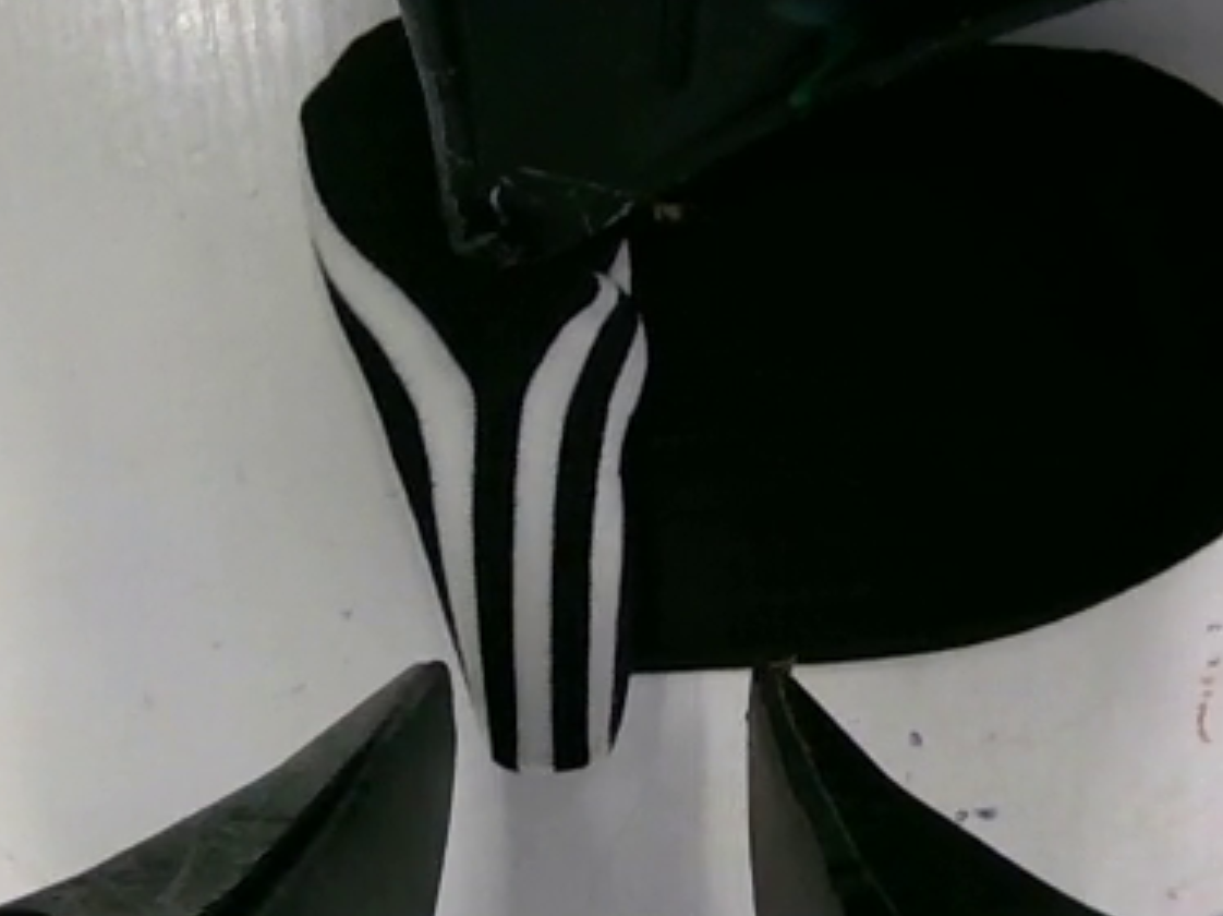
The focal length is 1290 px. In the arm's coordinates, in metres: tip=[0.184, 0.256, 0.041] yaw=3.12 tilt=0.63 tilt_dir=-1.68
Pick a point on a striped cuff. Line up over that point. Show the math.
Striped cuff: pixel (508, 390)
Where the gripper would land: (594, 680)
Error right in the picture ≈ -0.010 m
Error up in the picture ≈ 0.035 m
Picture right, in the arm's axes = (cos(yaw), sin(yaw)) = (cos(3.12), sin(3.12)) = (-1.000, 0.022)
Picture up, in the arm's axes = (-sin(yaw), cos(yaw)) = (-0.022, -1.000)
Move = error right · picture right + error up · picture up = -0.010 · (-1.000, 0.022) + 0.035 · (-0.022, -1.000) = (0.009, -0.035) m
New position = tip + move = (0.184, 0.256) + (0.009, -0.035) = (0.193, 0.221) m
Distance to move = √(0.009² + (-0.035)²) = 0.036 m
Lined up already (within 0.02 m)? 0.036 ≥ 0.02, so no
